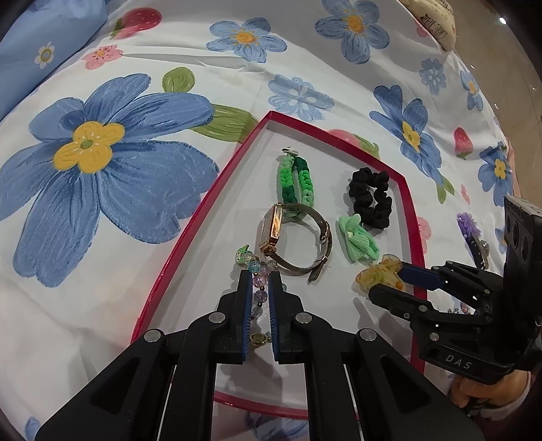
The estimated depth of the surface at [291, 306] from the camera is 88 mm.
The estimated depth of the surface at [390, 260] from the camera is 165 mm.
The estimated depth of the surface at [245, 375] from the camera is 108 mm.
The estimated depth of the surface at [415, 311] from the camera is 111 mm.
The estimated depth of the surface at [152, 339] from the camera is 59 mm.
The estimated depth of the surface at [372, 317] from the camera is 157 mm.
